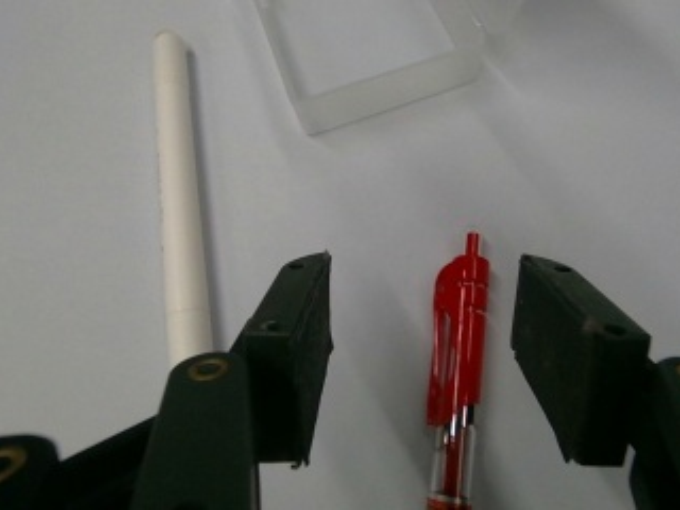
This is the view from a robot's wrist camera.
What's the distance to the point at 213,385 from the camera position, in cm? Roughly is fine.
The point at 213,385 sits about 7 centimetres away.
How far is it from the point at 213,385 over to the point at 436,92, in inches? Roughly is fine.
6 inches
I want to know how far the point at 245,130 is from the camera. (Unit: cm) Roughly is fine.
I'd estimate 18 centimetres.
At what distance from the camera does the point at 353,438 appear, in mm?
Roughly 134 millimetres from the viewpoint.
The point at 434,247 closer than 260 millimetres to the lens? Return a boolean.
true
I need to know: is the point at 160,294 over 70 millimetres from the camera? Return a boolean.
true
